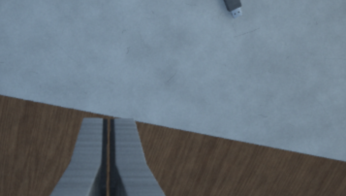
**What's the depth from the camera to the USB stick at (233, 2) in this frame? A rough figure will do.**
42 cm

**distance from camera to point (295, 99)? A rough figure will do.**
52 cm

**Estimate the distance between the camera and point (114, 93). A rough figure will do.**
45 cm

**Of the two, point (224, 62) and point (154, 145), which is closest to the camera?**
Point (224, 62)

